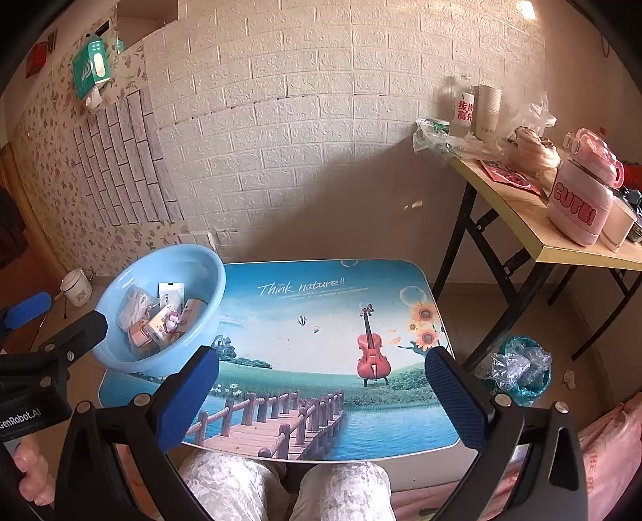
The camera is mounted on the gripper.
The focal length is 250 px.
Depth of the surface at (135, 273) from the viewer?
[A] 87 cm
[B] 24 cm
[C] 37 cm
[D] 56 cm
[C]
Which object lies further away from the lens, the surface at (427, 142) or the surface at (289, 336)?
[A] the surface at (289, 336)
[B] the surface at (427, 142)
[B]
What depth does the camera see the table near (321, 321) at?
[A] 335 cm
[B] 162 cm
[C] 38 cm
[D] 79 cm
[C]
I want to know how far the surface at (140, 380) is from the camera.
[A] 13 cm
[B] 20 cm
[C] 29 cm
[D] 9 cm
[C]
